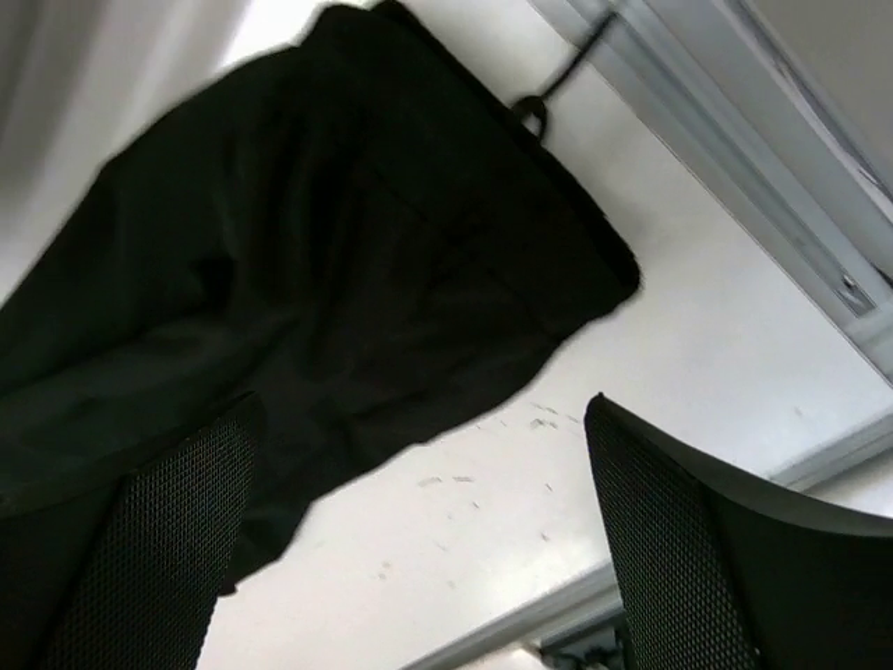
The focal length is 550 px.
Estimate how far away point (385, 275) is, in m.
0.24
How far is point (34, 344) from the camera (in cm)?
29.4
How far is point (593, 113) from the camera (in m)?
0.22
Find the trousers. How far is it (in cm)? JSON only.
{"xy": [349, 251], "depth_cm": 23.9}
